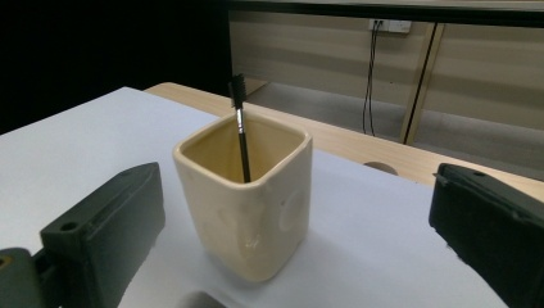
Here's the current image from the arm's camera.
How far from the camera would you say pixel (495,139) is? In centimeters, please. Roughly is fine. Approximately 123 cm.
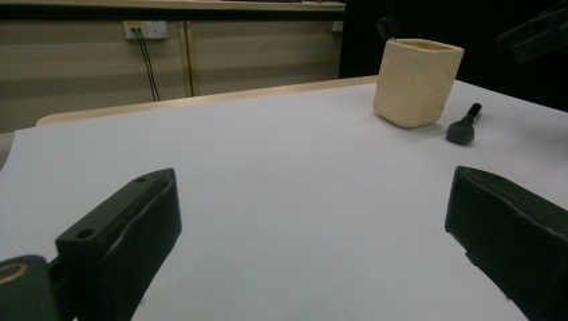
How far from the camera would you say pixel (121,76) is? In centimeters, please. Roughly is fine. Approximately 130 cm.
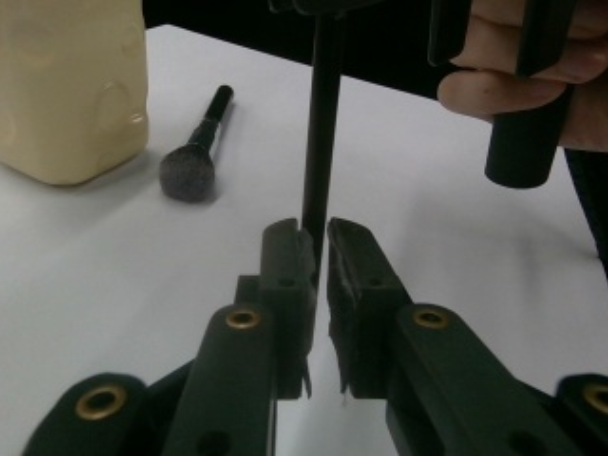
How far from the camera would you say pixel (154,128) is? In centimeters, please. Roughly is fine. Approximately 31 cm.
